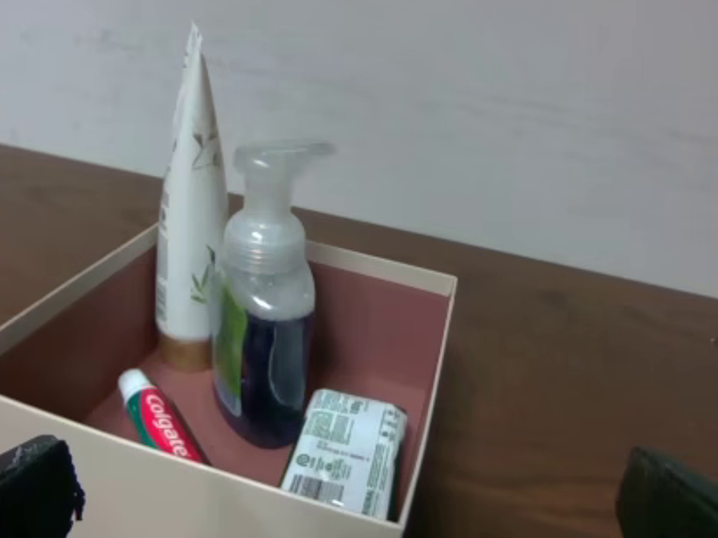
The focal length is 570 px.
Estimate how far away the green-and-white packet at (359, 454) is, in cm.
28.5
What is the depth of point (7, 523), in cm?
8.2
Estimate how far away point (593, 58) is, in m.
0.487
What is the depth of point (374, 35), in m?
0.522
